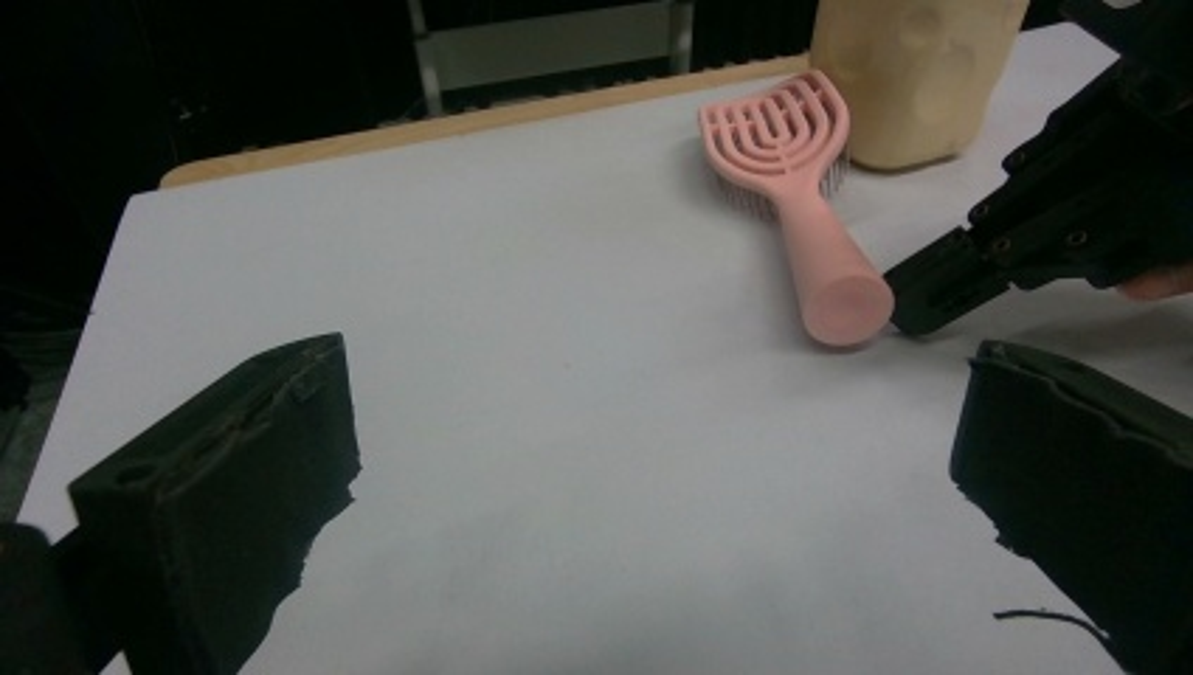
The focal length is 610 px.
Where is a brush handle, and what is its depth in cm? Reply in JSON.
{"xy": [842, 291], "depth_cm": 21.8}
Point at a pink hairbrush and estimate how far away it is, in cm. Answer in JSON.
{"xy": [777, 133], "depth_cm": 32.2}
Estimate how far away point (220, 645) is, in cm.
6.1
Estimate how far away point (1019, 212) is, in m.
0.209
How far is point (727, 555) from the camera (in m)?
0.172
